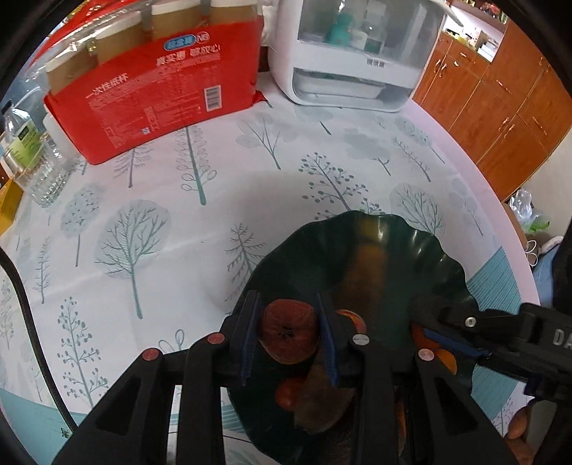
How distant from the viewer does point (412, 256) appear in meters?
0.186

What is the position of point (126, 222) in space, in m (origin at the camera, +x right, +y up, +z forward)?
(-0.169, 0.021, 0.189)

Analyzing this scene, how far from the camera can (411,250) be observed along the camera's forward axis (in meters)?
0.186

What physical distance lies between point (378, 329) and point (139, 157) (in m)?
0.335

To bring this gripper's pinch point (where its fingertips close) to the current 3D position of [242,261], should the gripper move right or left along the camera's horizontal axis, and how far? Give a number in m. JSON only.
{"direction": "left", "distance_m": 0.036}

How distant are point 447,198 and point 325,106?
0.783 ft

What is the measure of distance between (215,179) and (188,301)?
0.129m

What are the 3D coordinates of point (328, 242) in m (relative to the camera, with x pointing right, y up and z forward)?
(0.036, 0.000, 0.179)

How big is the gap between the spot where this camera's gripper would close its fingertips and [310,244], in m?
0.058

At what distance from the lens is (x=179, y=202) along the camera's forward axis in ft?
0.672

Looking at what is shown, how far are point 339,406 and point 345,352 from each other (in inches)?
2.17

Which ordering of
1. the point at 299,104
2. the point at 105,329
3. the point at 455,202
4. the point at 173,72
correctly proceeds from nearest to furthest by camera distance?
1. the point at 105,329
2. the point at 173,72
3. the point at 455,202
4. the point at 299,104

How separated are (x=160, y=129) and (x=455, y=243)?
41.8 centimetres

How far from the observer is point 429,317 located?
0.306ft

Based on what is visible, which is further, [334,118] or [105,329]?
[334,118]

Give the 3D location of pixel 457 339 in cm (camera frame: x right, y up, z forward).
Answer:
(8.5, -4.8, 7.6)

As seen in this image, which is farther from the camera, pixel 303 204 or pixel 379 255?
pixel 303 204

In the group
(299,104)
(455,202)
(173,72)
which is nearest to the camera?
(173,72)

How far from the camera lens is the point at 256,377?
131 millimetres

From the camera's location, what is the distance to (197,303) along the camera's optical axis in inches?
6.55

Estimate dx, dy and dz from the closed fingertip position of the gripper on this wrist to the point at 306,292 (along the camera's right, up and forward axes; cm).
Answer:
(1.7, -0.4, 3.7)

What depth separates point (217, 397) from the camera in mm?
52

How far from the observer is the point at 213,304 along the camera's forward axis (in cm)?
16.8

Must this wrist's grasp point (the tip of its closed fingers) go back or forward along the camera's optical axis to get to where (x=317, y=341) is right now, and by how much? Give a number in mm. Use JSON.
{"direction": "back", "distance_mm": 30}

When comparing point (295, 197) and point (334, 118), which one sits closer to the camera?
point (295, 197)

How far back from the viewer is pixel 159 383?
0.054 m

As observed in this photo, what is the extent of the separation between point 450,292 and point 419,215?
0.101m
